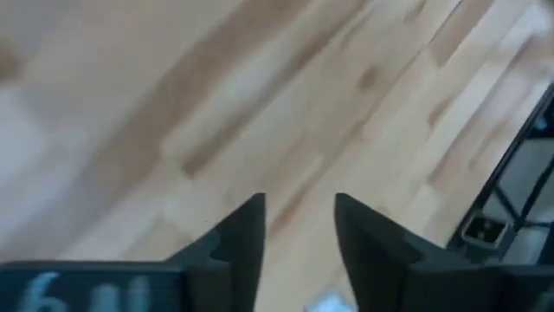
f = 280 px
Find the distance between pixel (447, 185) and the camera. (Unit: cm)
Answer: 39.2 cm, roughly.
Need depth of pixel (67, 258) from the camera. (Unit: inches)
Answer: Estimated at 8.8 in.
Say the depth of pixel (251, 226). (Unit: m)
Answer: Approximately 0.076 m.
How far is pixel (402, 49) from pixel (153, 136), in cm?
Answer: Around 31.1 cm, point to point.
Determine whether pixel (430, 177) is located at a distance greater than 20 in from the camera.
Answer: nope
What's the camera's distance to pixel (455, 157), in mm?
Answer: About 396 mm from the camera.
